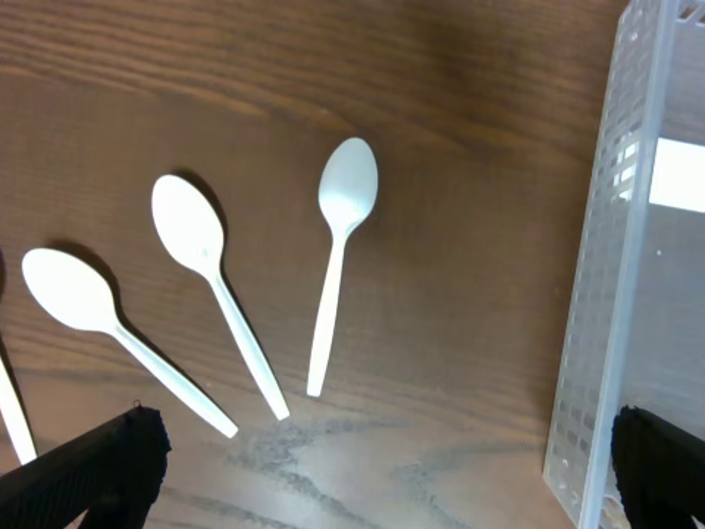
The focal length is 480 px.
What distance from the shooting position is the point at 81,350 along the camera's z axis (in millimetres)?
315

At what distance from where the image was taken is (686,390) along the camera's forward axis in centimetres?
29.3

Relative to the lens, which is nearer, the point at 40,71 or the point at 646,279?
the point at 646,279

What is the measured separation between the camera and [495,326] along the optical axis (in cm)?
30.3

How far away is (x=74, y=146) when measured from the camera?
0.326 metres

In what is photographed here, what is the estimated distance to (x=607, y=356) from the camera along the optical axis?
0.726 feet

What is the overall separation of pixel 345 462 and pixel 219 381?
95 millimetres

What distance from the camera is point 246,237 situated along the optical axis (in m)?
0.316

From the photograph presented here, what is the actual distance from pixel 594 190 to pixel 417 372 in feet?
0.540

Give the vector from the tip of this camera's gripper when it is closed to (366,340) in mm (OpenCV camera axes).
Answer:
(4, 15, 212)

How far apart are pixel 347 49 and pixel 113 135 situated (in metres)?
0.166

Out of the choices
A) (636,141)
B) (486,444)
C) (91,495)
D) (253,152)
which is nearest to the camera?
(91,495)

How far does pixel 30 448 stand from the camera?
1.018ft

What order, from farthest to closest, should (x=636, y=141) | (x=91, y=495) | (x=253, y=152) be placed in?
(x=253, y=152)
(x=636, y=141)
(x=91, y=495)

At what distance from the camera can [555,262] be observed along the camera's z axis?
30.5 cm

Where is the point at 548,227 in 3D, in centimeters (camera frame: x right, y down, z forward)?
(13.0, -2.5, 30.7)

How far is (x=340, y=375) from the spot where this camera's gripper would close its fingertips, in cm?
21.5

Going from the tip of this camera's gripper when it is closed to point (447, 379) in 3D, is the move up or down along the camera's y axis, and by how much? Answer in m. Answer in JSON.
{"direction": "down", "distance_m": 0.040}

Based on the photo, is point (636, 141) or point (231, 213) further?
point (231, 213)

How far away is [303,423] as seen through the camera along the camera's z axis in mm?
305

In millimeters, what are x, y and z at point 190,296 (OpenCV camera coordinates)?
(-104, 20, 314)

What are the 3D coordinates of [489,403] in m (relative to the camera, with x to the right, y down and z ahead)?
(0.088, 0.089, 0.300)

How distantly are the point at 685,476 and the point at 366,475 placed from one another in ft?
0.837

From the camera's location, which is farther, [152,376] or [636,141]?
[152,376]

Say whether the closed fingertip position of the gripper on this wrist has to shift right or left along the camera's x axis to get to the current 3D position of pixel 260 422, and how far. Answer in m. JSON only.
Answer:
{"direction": "left", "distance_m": 0.063}

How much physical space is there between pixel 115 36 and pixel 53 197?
4.59 inches

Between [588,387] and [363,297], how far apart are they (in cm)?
14.2
